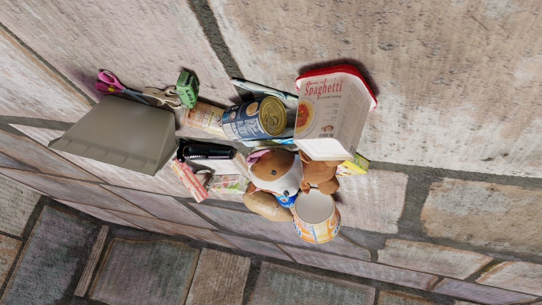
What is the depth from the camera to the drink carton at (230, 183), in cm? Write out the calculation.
Edges: (212, 183), (248, 183)
True size parallel to the image plane ≈ 11.7 cm
Size in the image = 248 - 212 = 36 px
Focal length ≈ 390 px
Depth = focal length × true size / size in the image = 390 × 11.7 / 36 = 126.8 cm
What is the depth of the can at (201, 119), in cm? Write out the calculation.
Edges: (180, 122), (228, 137)
True size parallel to the image plane ≈ 10.5 cm
Size in the image = √((228 - 180)² + (137 - 122)²) = 50 px
Depth = focal length × true size / size in the image = 390 × 10.5 / 50 = 81.9 cm
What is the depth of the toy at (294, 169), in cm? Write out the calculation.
Edges: (246, 156), (341, 163)
True size parallel to the image plane ≈ 19.6 cm
Size in the image = √((341 - 246)² + (163 - 156)²) = 95 px
Depth = focal length × true size / size in the image = 390 × 19.6 / 95 = 80.5 cm
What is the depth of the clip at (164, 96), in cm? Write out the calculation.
Edges: (142, 91), (182, 107)
True size parallel to the image plane ≈ 8.9 cm
Size in the image = √((182 - 142)² + (107 - 91)²) = 43 px
Depth = focal length × true size / size in the image = 390 × 8.9 / 43 = 80.7 cm
